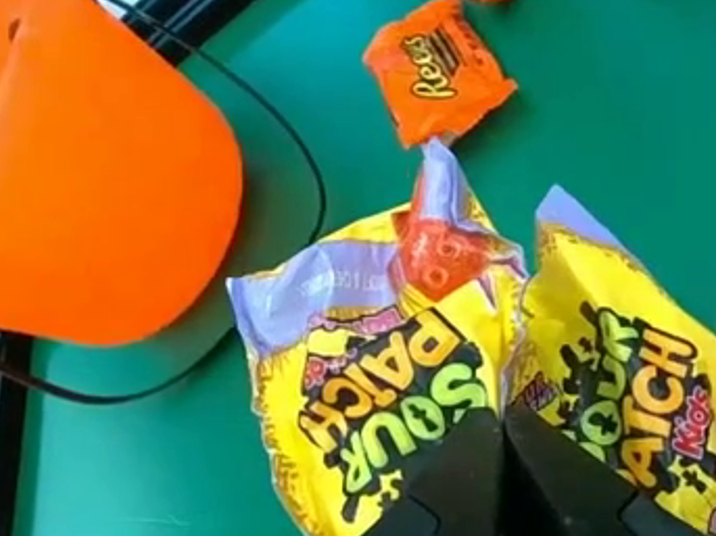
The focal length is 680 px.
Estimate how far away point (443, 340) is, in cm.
12.0
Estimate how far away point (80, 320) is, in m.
0.321
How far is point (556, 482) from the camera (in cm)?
7.7
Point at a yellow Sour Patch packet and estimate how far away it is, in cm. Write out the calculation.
Position in the image: (378, 318)
Endpoints: (263, 431), (519, 254)
Span in pixels = √((519 − 263)² + (431 − 254)²) = 311 px
True span ≈ 6.0 cm
Depth = focal length × true span / span in pixels = 680 × 6.0 / 311 = 13.1 cm
